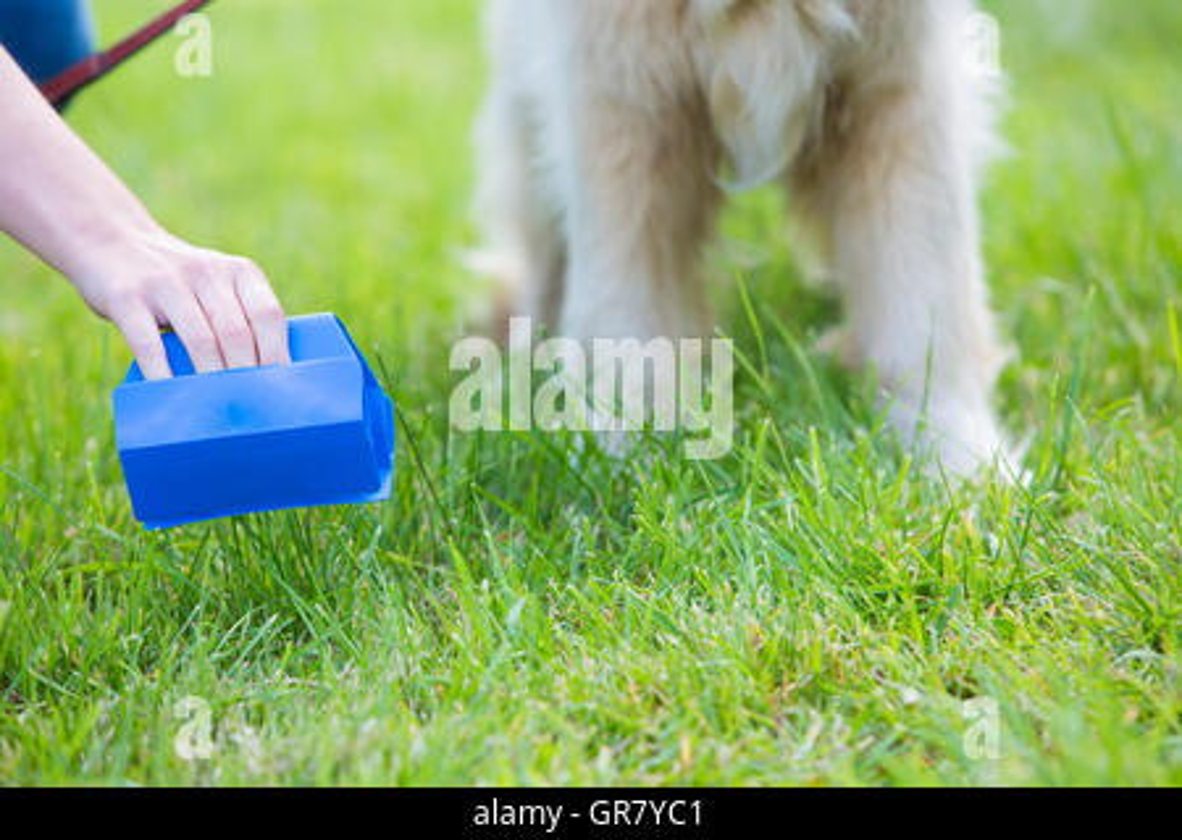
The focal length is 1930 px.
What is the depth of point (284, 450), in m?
1.082
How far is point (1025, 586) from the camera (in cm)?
114.7
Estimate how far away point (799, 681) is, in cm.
108.3
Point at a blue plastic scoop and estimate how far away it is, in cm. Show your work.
Location: (256, 431)
Edge pixels: (119, 455), (392, 410)
Size in the image = sqrt((392 - 119)^2 + (455 - 410)^2) = 277 px
True size ≈ 15.5 cm
Depth = focal length * true size / size in the image = 1930 * 15.5 / 277 = 108.0 cm
